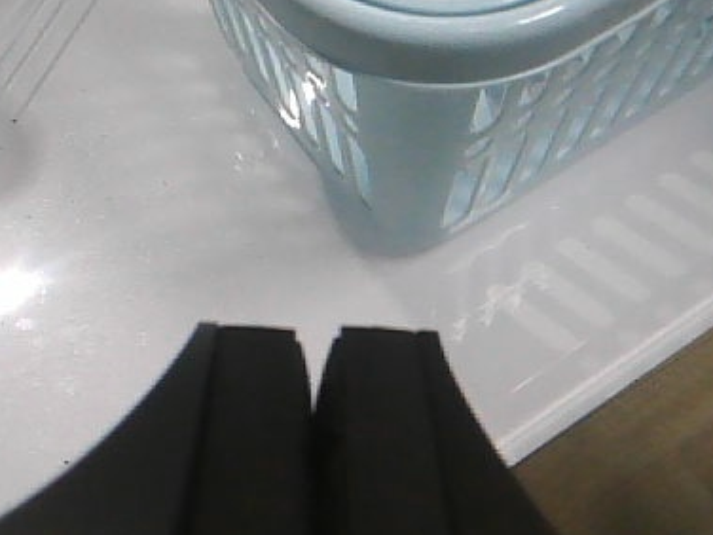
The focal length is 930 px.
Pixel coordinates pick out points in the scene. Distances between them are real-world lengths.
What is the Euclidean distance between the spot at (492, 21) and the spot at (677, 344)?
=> ~204 millimeters
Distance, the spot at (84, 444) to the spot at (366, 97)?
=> About 182 millimeters.
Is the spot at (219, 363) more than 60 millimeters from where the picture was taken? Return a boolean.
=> true
